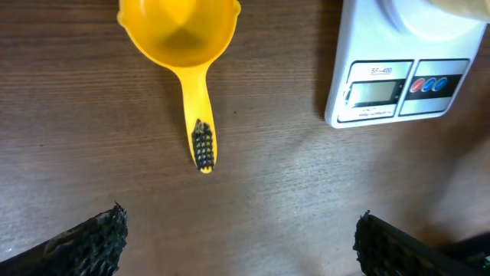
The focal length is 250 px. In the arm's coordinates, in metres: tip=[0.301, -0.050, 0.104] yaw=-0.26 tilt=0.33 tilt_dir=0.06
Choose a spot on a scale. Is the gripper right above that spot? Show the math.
Scale: at (409, 44)
Going straight down, the gripper lands at: (201, 136)
Gap right in the picture ~ 0.177 m
Gap up in the picture ~ 0.069 m
Picture right, in the arm's axes = (cos(yaw), sin(yaw)) = (cos(-0.26), sin(-0.26)) = (0.966, -0.257)
Picture up, in the arm's axes = (-sin(yaw), cos(yaw)) = (0.257, 0.966)
Move = gap right * picture right + gap up * picture up = 0.177 * (0.966, -0.257) + 0.069 * (0.257, 0.966) = (0.189, 0.021) m
Target = tip + move = (0.301, -0.050) + (0.189, 0.021) = (0.490, -0.029) m
Distance to move = sqrt(0.189**2 + 0.021**2) = 0.190 m
Lined up (within 0.02 m)? 0.190 >= 0.02, so no
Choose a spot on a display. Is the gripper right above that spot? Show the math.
Display: at (368, 92)
Going straight down, the gripper lands at: (201, 136)
Gap right in the picture ~ 0.149 m
Gap up in the picture ~ 0.028 m
Picture right, in the arm's axes = (cos(yaw), sin(yaw)) = (cos(-0.26), sin(-0.26)) = (0.966, -0.257)
Picture up, in the arm's axes = (-sin(yaw), cos(yaw)) = (0.257, 0.966)
Move = gap right * picture right + gap up * picture up = 0.149 * (0.966, -0.257) + 0.028 * (0.257, 0.966) = (0.151, -0.011) m
Target = tip + move = (0.301, -0.050) + (0.151, -0.011) = (0.452, -0.061) m
Distance to move = sqrt(0.151**2 + (-0.011)**2) = 0.151 m
Lined up (within 0.02 m)? 0.151 >= 0.02, so no
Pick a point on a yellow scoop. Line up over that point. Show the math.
Yellow scoop: at (181, 30)
Going straight down, the gripper lands at: (201, 136)
Gap right in the picture ~ -0.009 m
Gap up in the picture ~ 0.075 m
Picture right, in the arm's axes = (cos(yaw), sin(yaw)) = (cos(-0.26), sin(-0.26)) = (0.966, -0.257)
Picture up, in the arm's axes = (-sin(yaw), cos(yaw)) = (0.257, 0.966)
Move = gap right * picture right + gap up * picture up = -0.009 * (0.966, -0.257) + 0.075 * (0.257, 0.966) = (0.011, 0.075) m
Target = tip + move = (0.301, -0.050) + (0.011, 0.075) = (0.312, 0.025) m
Distance to move = sqrt(0.011**2 + 0.075**2) = 0.076 m
Lined up before the move (within 0.02 m)? 0.076 >= 0.02, so no
